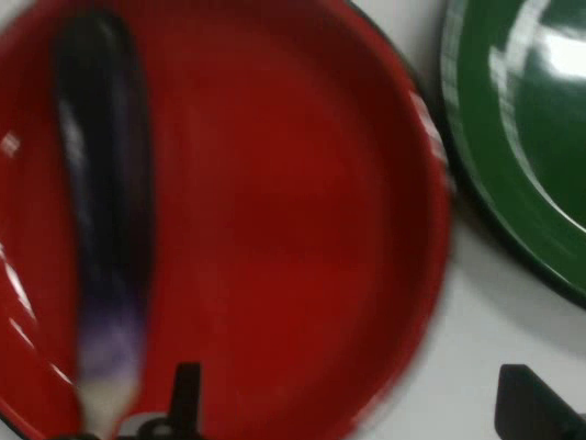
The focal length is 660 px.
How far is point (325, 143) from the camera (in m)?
0.321
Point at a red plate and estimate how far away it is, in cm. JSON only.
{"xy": [300, 218], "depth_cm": 32.2}
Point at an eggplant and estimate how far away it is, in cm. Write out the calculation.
Position in the image: (104, 218)
Opposite edges: (77, 227), (153, 221)
Size in the image = √((153 − 77)² + (227 − 221)²) = 76 px
Physical size ≈ 3.5 cm
Distance = focal length × physical size ÷ size in the image = 660 × 3.5 ÷ 76 = 30.4 cm
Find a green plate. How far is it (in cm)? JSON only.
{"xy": [520, 132], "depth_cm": 30.7}
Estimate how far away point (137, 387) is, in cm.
32.5
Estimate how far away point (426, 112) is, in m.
0.296
